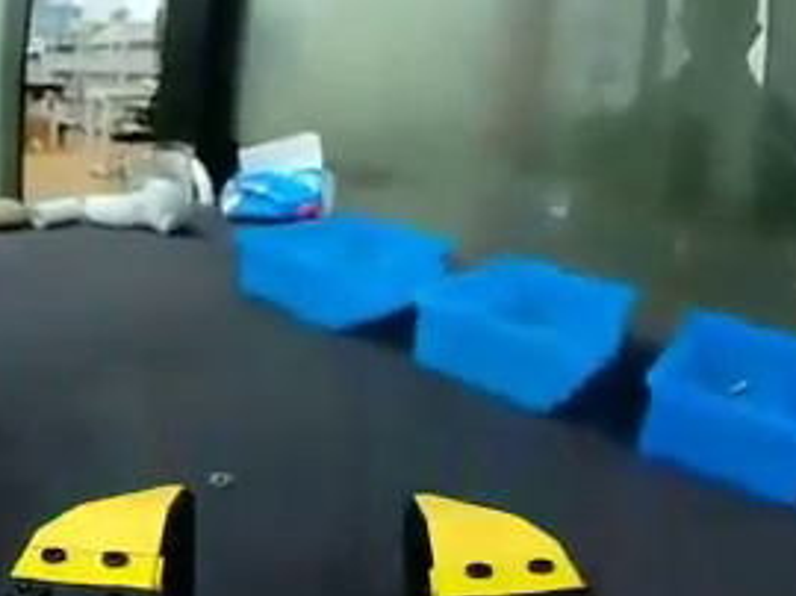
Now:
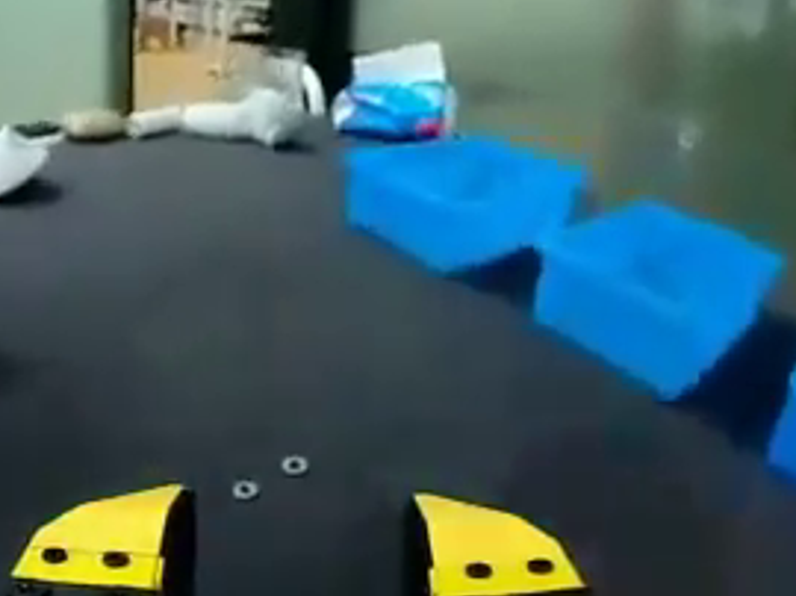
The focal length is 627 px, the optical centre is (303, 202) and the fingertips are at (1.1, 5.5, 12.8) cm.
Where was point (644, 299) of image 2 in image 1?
[514, 333]
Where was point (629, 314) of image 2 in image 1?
[502, 347]
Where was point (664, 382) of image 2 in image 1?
[539, 399]
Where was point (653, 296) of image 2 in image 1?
[522, 329]
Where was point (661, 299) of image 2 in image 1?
[529, 331]
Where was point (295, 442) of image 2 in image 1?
[221, 470]
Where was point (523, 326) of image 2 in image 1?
[406, 367]
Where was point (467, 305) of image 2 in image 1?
[354, 355]
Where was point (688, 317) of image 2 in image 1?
[556, 345]
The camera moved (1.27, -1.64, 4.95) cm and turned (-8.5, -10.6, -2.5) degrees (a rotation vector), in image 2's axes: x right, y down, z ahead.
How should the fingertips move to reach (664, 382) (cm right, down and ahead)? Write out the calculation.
In image 1: (539, 399)
Lens distortion: too large to triangulate
Depth ≈ 28.4 cm
Right of the camera ≈ 19.3 cm
Down from the camera ≈ 9.6 cm
Offset = (right, down, depth) − fingertips = (19.3, 9.6, 28.4) − (1.1, 5.5, 12.8) = (18.2, 4.1, 15.6) cm
Would the fingertips close on that exact spot? no
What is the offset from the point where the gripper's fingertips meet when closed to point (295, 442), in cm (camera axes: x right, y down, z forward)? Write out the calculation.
In image 1: (221, 470)
Lens distortion: too large to triangulate
Depth ≈ 25.1 cm
Right of the camera ≈ -0.3 cm
Down from the camera ≈ 10.1 cm
Offset = (right, down, depth) − fingertips = (-0.3, 10.1, 25.1) − (1.1, 5.5, 12.8) = (-1.4, 4.6, 12.3) cm
Would the fingertips close on that exact spot? no
